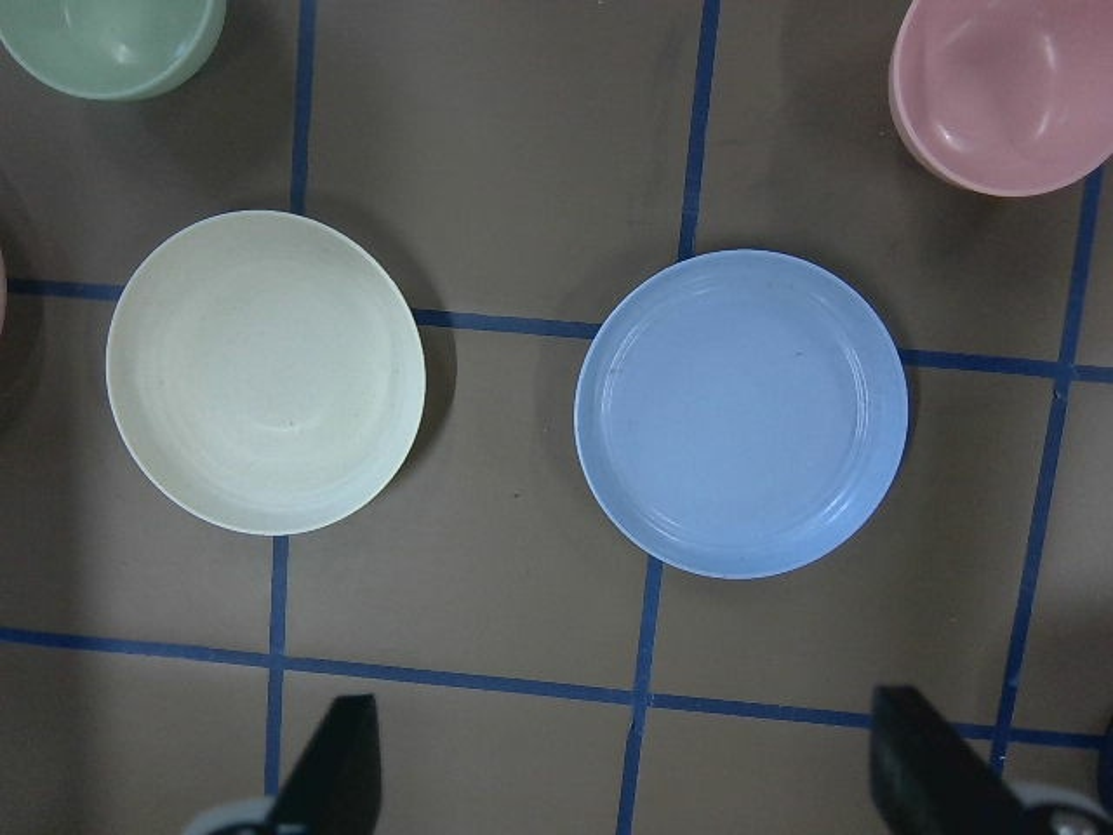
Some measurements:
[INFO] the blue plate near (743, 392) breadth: 8in
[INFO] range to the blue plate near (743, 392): 20in
